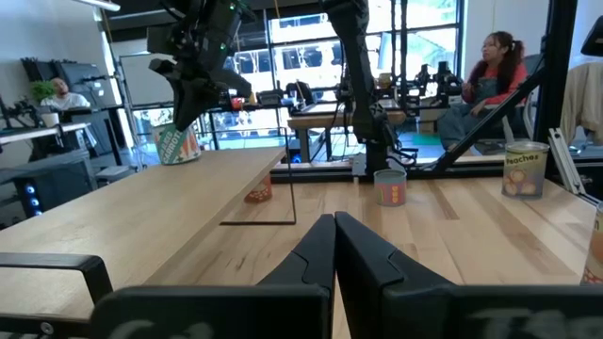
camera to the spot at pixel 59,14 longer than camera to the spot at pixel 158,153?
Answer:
yes
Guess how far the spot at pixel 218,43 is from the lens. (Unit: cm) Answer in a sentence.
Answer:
The camera is 43.7 cm from the spot at pixel 218,43.
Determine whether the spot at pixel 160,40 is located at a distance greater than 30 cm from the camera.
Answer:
yes
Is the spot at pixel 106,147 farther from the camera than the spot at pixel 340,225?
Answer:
yes
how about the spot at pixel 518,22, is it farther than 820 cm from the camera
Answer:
no
